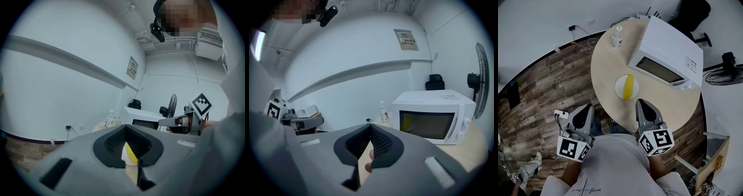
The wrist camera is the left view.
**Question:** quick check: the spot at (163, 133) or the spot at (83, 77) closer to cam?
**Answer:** spot at (163, 133)

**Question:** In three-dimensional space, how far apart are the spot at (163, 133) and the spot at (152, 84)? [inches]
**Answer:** 77.4

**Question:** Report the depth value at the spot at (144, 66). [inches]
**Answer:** 77.3

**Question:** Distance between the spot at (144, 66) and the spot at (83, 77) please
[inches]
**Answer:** 79.6

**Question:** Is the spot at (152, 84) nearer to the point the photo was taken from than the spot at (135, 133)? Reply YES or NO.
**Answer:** NO

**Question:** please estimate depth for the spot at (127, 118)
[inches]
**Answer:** 16.1

